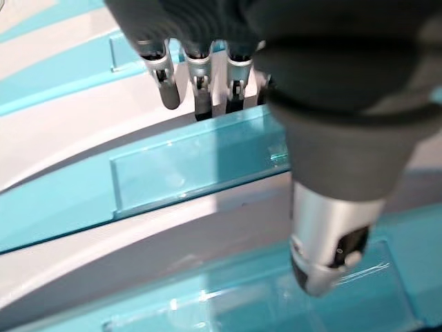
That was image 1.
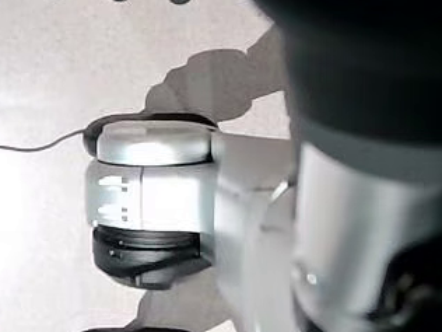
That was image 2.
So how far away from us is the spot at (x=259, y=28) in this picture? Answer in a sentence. The spot at (x=259, y=28) sits 686 mm from the camera.
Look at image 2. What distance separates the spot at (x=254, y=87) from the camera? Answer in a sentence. The spot at (x=254, y=87) lies at roughly 688 mm from the camera.
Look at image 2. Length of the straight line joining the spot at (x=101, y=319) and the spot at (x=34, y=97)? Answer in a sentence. The distance from the spot at (x=101, y=319) to the spot at (x=34, y=97) is 333 mm.
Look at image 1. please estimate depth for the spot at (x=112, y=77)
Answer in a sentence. Measured from the camera, the spot at (x=112, y=77) is 197 mm away.
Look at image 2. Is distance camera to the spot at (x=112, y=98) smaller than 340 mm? no
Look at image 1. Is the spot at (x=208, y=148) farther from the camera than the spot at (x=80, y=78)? no
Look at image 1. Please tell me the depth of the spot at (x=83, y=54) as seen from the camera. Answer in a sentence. The depth of the spot at (x=83, y=54) is 207 mm.
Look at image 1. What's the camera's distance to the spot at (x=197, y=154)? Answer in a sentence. The spot at (x=197, y=154) appears at a camera distance of 139 mm.
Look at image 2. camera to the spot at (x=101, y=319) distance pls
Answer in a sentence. The camera is separated from the spot at (x=101, y=319) by 613 mm.
